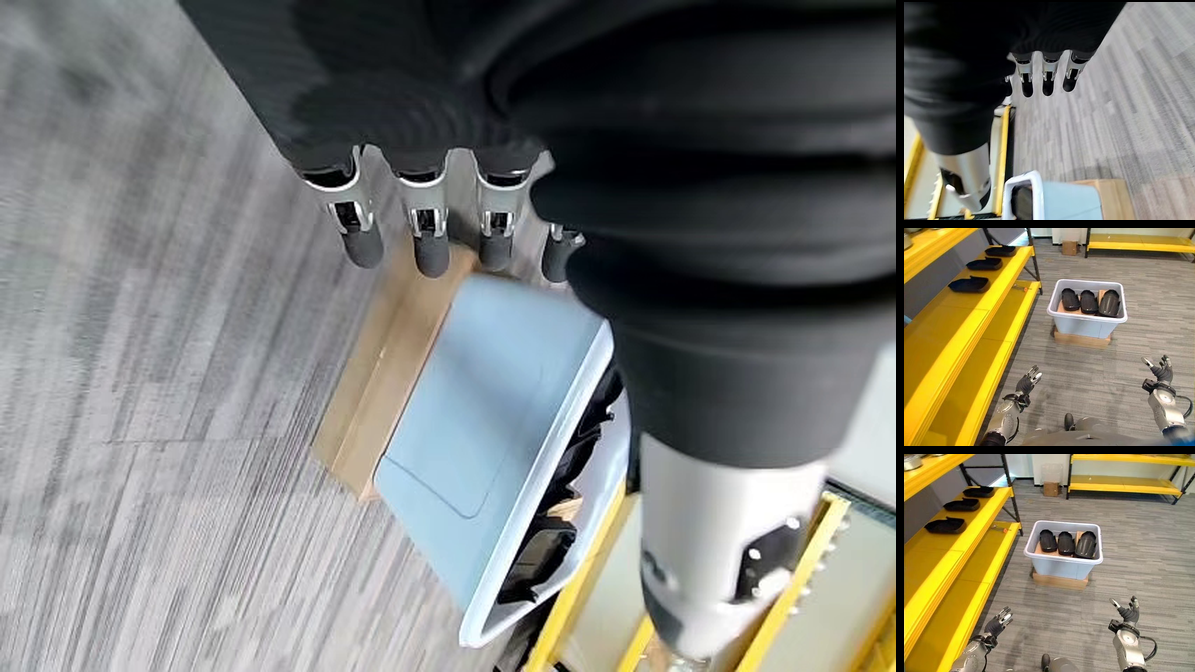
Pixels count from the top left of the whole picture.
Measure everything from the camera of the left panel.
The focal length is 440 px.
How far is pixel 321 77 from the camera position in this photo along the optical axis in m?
0.072

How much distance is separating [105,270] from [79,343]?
0.086 metres

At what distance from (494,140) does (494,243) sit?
91 mm

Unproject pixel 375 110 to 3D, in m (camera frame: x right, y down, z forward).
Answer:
(-0.015, -0.044, 0.078)

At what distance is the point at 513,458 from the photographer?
0.527 m

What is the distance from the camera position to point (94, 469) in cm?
53.0

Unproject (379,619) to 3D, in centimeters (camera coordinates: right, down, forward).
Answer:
(-20.1, 66.6, 113.5)

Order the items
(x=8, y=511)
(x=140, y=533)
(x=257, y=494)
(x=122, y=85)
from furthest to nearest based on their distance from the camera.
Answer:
(x=257, y=494) > (x=140, y=533) > (x=8, y=511) > (x=122, y=85)

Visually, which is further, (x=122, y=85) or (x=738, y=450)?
(x=122, y=85)

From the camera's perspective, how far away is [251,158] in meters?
0.505

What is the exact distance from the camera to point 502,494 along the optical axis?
0.529 m

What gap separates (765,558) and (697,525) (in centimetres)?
1.1

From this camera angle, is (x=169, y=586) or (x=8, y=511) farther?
(x=169, y=586)

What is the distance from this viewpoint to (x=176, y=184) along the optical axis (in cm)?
46.9

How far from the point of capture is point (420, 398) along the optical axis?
0.637 metres

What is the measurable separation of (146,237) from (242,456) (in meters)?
0.335

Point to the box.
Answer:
(491, 448)

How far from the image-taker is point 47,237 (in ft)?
1.375
